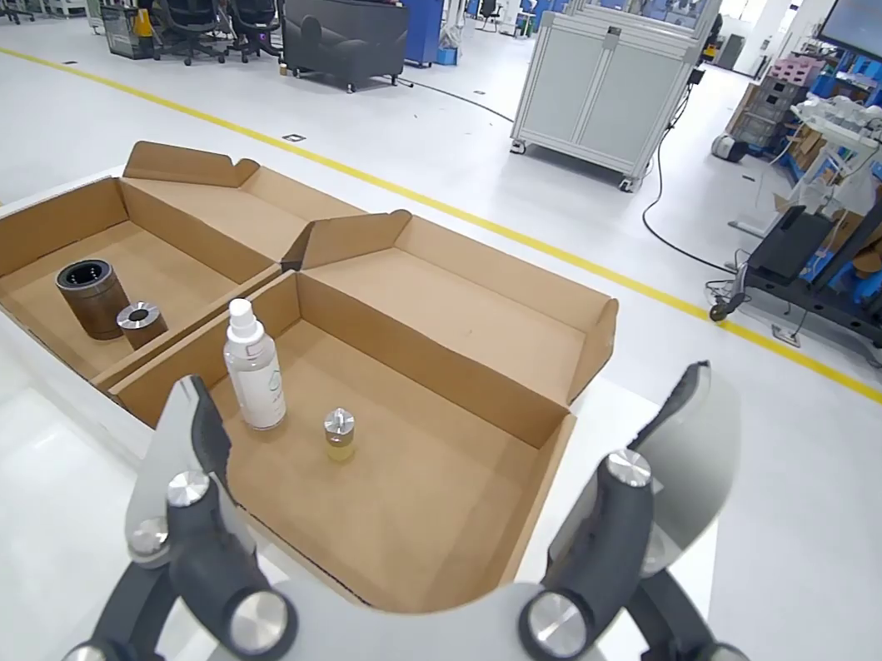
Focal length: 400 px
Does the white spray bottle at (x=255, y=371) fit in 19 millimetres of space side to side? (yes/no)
No.
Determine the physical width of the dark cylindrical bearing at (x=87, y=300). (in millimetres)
53 millimetres.
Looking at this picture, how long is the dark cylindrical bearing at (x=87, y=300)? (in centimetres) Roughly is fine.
9 centimetres.
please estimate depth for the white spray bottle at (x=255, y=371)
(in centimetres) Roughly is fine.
32 centimetres.
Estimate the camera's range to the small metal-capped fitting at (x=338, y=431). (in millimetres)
337 millimetres.
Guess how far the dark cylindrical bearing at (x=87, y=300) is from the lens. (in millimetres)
384 millimetres.
